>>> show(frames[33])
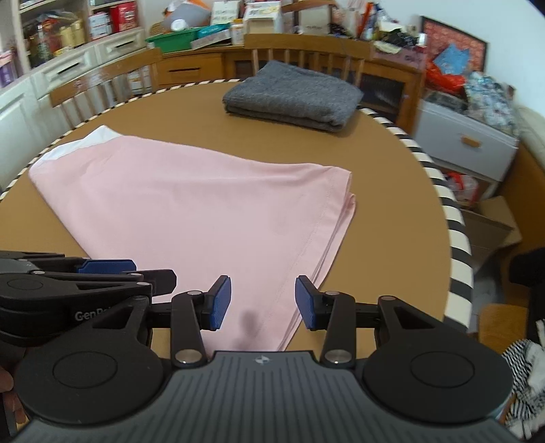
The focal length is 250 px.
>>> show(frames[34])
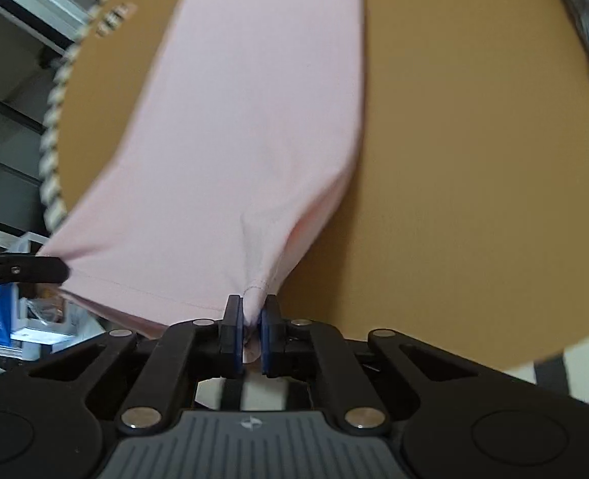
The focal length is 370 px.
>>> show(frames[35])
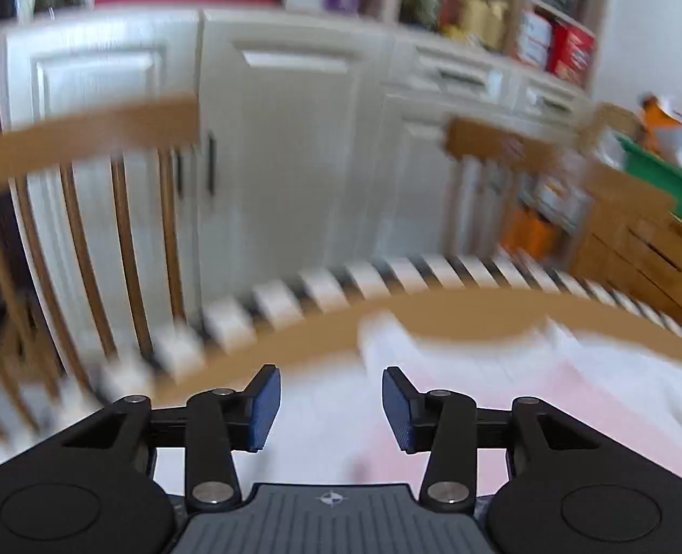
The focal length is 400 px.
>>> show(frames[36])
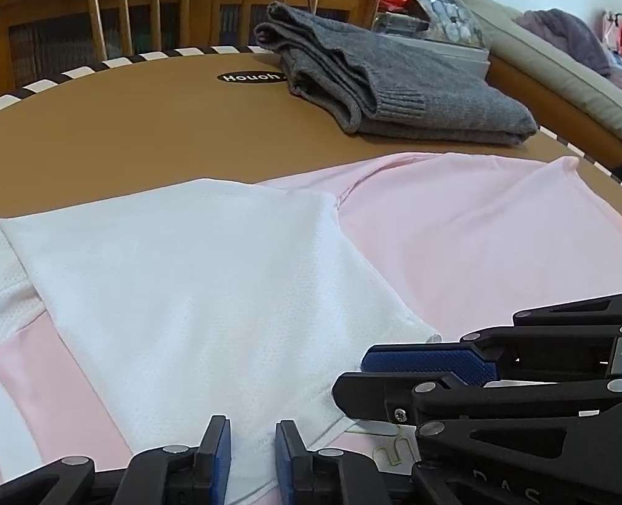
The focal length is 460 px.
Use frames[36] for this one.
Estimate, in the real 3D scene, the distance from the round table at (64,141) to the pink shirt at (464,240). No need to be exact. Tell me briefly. roughly 29 centimetres
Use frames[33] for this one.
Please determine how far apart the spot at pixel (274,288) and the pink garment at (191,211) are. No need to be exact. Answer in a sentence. I get 13 centimetres.
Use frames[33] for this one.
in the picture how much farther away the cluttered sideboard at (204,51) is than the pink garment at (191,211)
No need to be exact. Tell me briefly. Roughly 59 centimetres.
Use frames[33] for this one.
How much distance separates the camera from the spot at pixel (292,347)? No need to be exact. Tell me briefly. Estimated at 17 centimetres.
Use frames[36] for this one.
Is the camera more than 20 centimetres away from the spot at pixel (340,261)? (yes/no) yes
